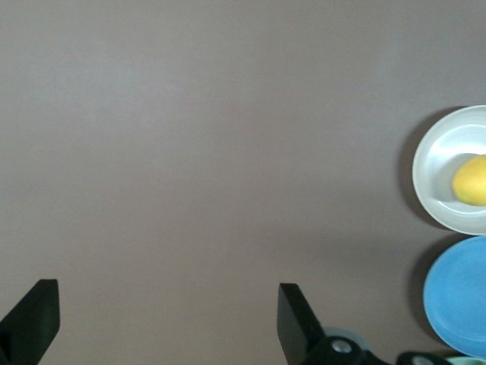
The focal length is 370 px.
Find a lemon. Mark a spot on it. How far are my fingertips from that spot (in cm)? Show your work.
Where the fingertips would meet: at (169, 301), depth ≈ 16.4 cm
Lemon: at (477, 179), depth ≈ 51.8 cm
Forward = object depth - fingertip depth = 51.8 - 16.4 = 35.4 cm
Right of the fingertips ≈ 41.0 cm
Down from the fingertips ≈ -3.5 cm
Straight-line distance = √(forward² + right² + down²) = √(35.4² + 41.0² + (-3.5)²) = 54.3 cm
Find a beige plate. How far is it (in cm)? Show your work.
Position in the image: (435, 167)
Edge pixels: (454, 111), (454, 230)
Size in the image = 230 - 111 = 119 px
Physical size ≈ 18.4 cm
Distance = focal length · physical size / size in the image = 370 · 18.4 / 119 = 57.2 cm
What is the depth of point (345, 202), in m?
0.603
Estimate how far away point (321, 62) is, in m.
0.590
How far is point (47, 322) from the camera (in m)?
0.141
